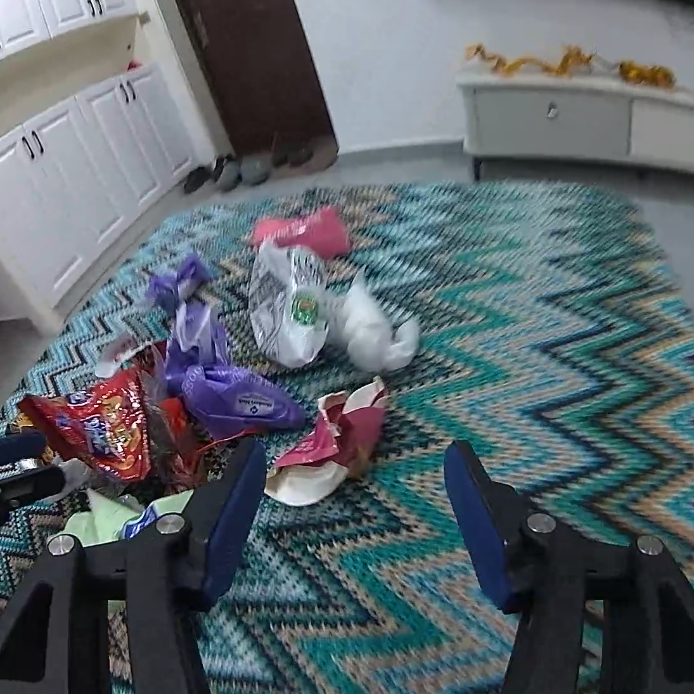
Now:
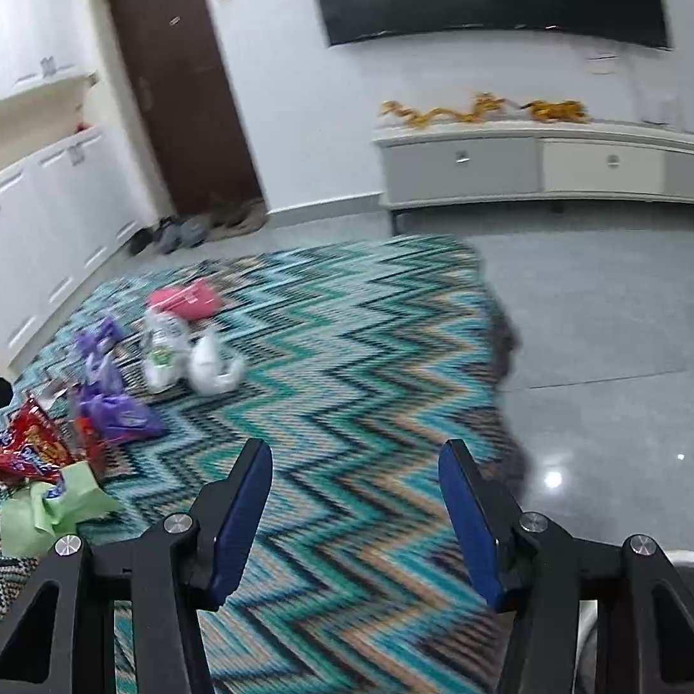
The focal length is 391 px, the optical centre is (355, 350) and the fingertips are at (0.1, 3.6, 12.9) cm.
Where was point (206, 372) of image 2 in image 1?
[376, 338]
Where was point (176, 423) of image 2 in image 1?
[315, 409]
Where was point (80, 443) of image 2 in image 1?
[167, 437]
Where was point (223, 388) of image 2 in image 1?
[397, 362]
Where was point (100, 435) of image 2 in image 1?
[200, 426]
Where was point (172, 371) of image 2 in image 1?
[317, 333]
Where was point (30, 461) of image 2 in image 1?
[103, 450]
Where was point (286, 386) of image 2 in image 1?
[485, 365]
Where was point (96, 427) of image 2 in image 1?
[193, 414]
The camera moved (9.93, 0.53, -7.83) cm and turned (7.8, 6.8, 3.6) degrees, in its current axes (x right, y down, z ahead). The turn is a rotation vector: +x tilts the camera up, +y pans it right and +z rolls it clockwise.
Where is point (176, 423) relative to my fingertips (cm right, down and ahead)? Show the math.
Same point in image 1: (315, 409)
Lens distortion: too large to triangulate
Depth by eye ≈ 28.3 cm
Right of the camera ≈ -14.2 cm
Down from the camera ≈ 5.7 cm
From the fingertips = (right, down, depth) − fingertips = (-14.2, 5.7, 28.3) − (0.1, 3.6, 12.9) = (-14.3, 2.1, 15.4) cm
If I closed now, would that point be between the fingertips? no
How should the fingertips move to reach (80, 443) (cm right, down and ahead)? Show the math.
Same point in image 1: (167, 437)
Lens distortion: too large to triangulate
Depth by eye ≈ 24.2 cm
Right of the camera ≈ -21.3 cm
Down from the camera ≈ 7.2 cm
From the fingertips = (right, down, depth) − fingertips = (-21.3, 7.2, 24.2) − (0.1, 3.6, 12.9) = (-21.4, 3.6, 11.3) cm
If I closed now, would that point be between the fingertips? no
